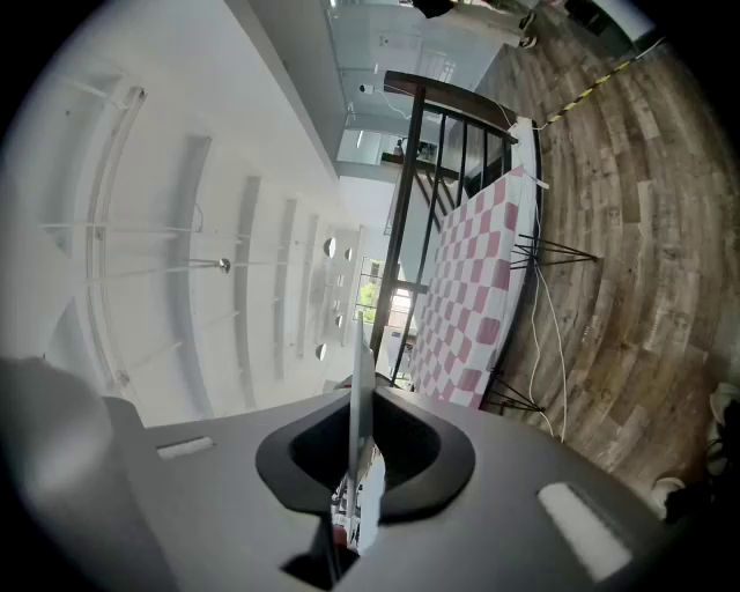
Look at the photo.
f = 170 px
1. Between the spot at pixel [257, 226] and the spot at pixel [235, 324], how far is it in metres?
2.1m.
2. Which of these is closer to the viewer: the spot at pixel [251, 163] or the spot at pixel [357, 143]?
The spot at pixel [251, 163].
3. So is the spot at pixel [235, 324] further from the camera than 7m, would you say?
No.
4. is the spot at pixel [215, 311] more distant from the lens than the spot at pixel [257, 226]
No.
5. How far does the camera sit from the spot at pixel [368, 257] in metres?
6.7m.
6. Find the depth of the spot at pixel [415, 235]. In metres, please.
2.4m.
